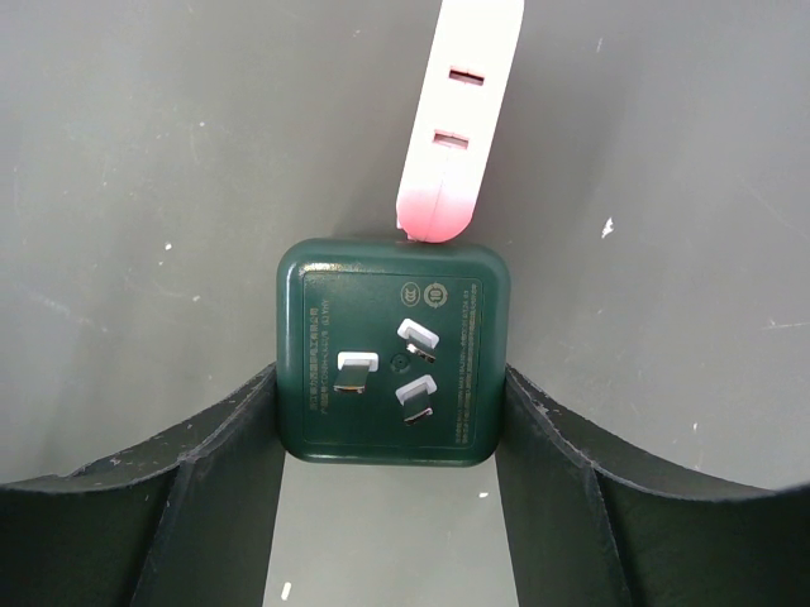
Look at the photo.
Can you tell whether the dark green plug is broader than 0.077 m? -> No
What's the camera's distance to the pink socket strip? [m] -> 0.103
